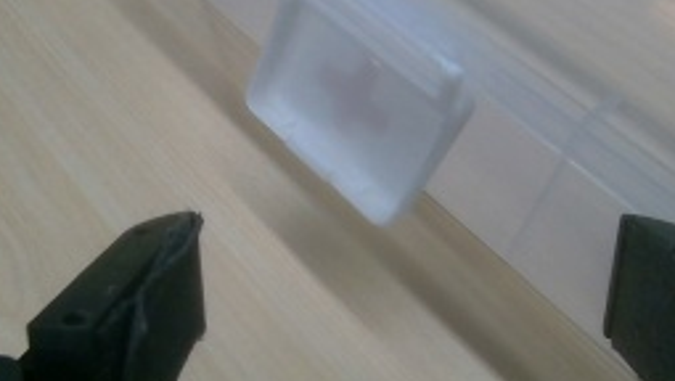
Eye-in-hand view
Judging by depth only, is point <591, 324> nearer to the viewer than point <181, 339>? no
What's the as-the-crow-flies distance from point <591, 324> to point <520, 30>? The distance is about 13.9 centimeters.
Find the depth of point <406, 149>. About 16.5 centimeters from the camera.
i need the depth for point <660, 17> Depth: 26.8 centimeters.
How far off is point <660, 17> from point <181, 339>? It's about 27.3 centimeters.
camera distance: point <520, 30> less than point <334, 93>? no
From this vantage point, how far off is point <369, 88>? Close to 17.1 centimeters.
